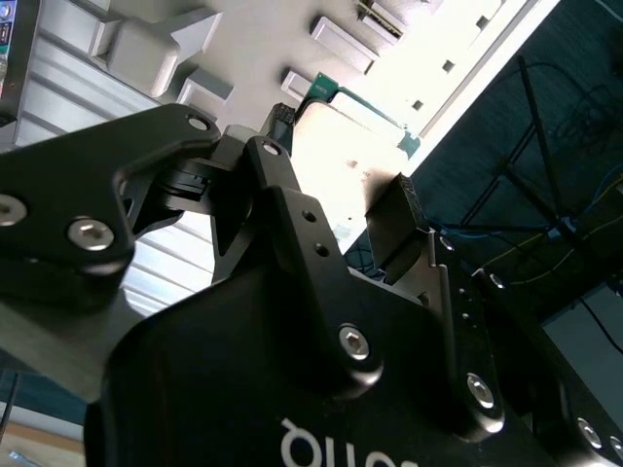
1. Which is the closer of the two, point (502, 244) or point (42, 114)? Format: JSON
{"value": "point (42, 114)"}
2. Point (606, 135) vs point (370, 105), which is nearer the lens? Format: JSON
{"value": "point (370, 105)"}
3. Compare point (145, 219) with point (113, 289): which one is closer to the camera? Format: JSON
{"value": "point (113, 289)"}
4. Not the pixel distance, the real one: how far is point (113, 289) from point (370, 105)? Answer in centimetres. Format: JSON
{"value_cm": 10.7}
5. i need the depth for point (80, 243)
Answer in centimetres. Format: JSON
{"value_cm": 6.2}
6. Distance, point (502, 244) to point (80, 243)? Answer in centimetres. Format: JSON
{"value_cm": 155.1}
